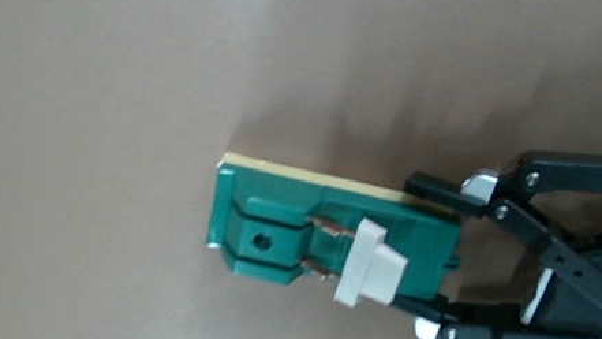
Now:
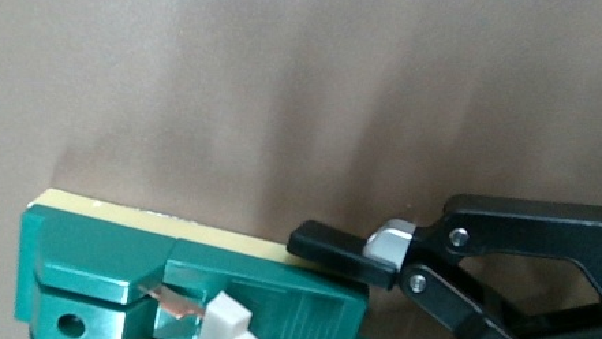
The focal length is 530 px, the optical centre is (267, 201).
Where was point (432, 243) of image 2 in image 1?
[511, 184]
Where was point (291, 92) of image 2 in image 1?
[406, 79]
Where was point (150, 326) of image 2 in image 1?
[308, 245]
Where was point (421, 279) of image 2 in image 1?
[504, 209]
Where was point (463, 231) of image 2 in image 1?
[536, 175]
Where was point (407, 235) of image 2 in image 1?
[493, 179]
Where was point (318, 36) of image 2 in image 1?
[427, 38]
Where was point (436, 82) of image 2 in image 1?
[513, 70]
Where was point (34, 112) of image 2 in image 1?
[219, 97]
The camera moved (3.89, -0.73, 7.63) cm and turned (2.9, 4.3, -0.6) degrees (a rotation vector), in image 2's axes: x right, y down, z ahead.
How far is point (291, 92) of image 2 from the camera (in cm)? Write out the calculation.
In image 1: (406, 79)
Lens distortion: small
Without the rotation = (406, 79) rotated by (-2.9, -4.3, 0.6) degrees = (364, 110)
Shift in x = 364 - 291 = 73 px
Pixels from centre = 364 - 267 = 97 px
Depth = (focal length * move right - pixels from centre * move ahead) / shift = (530 * 3.89 - 97 * 7.63) / 73 = (2061.7 - 740.11) / 73 = 1321.59 / 73 = 18.1 cm
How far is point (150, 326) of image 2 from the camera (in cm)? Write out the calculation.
In image 1: (308, 245)
Lens distortion: small
Without the rotation = (308, 245) rotated by (-2.9, -4.3, 0.6) degrees = (268, 272)
Shift in x = 268 - 150 = 118 px
Pixels from centre = 268 - 267 = 1 px
Depth = (focal length * move right - pixels from centre * move ahead) / shift = (530 * 3.89 - 1 * 7.63) / 118 = (2061.7 - 7.63) / 118 = 2054.07 / 118 = 17.4 cm
